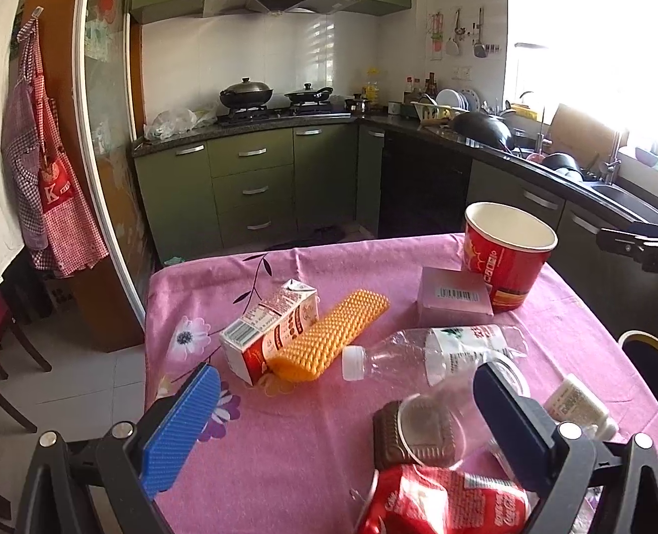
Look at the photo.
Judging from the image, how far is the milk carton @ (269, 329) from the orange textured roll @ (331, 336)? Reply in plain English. The straight-line distance between the milk carton @ (269, 329) and the orange textured roll @ (331, 336) is 5.8 cm.
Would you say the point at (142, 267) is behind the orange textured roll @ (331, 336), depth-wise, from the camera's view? yes
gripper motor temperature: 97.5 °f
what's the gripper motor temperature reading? 97.5 °f
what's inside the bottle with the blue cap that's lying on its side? the cap on that bottle is actually white, and the bottle looks empty.
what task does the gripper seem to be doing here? it looks like it's about to clear or sort the empty packaging on the table.
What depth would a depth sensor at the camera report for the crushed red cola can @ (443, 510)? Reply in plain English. In this image, the depth of the crushed red cola can @ (443, 510) is roughly 13.3 cm.
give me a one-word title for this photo kitchen
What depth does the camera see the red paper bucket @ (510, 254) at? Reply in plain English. Relative to the camera, the red paper bucket @ (510, 254) sits at a depth of 30.6 cm.
